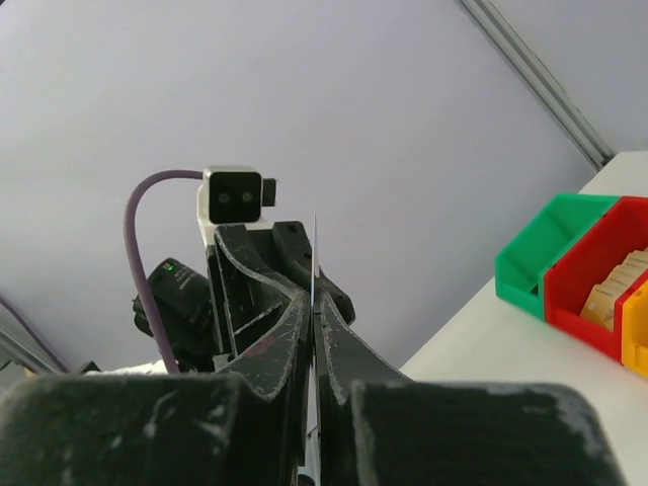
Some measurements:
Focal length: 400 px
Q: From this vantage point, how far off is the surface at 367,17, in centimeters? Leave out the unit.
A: 69.1
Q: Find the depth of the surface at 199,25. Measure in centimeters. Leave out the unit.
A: 66.2
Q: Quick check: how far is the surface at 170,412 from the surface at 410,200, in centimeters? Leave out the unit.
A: 75.3
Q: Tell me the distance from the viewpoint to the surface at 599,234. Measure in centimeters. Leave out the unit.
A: 49.4
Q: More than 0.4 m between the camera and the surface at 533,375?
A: Yes.
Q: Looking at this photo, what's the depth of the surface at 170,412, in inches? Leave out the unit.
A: 1.2
